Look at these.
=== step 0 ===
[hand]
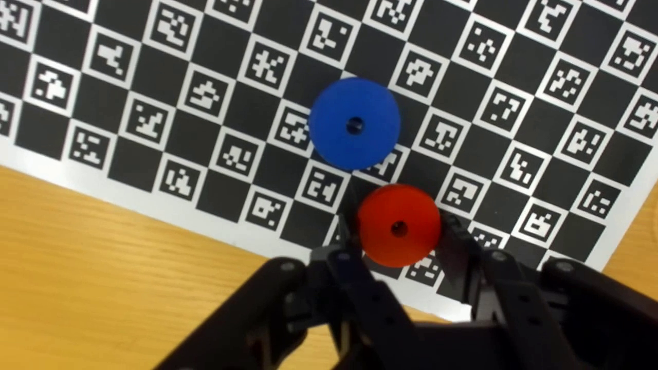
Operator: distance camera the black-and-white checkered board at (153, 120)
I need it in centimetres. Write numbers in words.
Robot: Sixteen centimetres
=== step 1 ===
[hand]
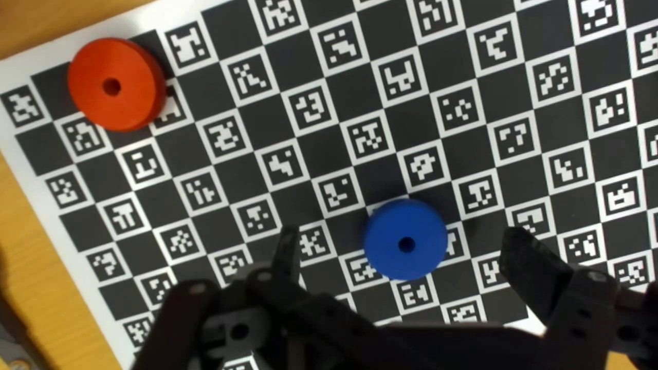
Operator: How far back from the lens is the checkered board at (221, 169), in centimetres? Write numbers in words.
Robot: Seventeen centimetres
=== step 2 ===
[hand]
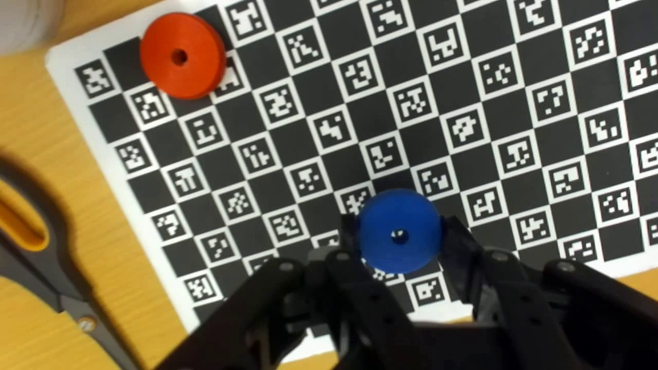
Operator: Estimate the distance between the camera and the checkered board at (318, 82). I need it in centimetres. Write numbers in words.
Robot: Eighteen centimetres
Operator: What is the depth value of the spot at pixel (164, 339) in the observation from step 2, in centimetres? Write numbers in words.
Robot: Twenty-five centimetres
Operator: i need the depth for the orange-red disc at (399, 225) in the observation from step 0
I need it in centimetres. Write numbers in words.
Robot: Seventeen centimetres
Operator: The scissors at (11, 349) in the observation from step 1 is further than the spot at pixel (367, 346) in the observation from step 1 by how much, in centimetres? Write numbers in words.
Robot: Thirteen centimetres
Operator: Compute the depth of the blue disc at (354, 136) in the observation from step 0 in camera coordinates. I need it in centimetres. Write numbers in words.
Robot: Fifteen centimetres
